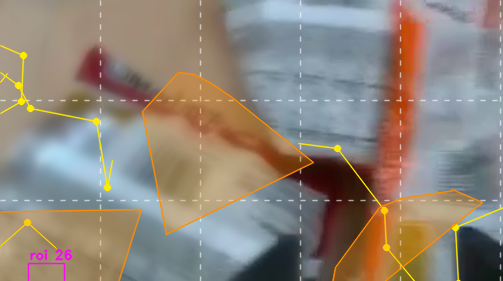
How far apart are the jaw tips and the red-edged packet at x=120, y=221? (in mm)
116
